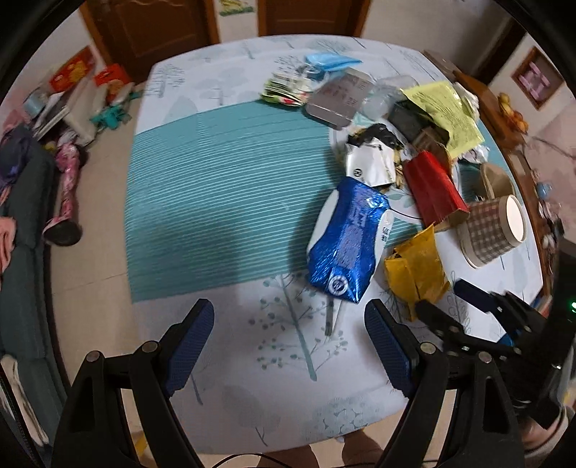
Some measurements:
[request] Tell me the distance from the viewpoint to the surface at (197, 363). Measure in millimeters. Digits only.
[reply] 176
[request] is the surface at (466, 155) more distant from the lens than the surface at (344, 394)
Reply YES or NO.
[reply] YES
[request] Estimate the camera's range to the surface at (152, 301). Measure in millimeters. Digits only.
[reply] 187
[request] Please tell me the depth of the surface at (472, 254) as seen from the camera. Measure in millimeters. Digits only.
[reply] 198
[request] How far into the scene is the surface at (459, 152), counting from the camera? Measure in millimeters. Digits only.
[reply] 200
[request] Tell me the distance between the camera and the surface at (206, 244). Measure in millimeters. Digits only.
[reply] 203
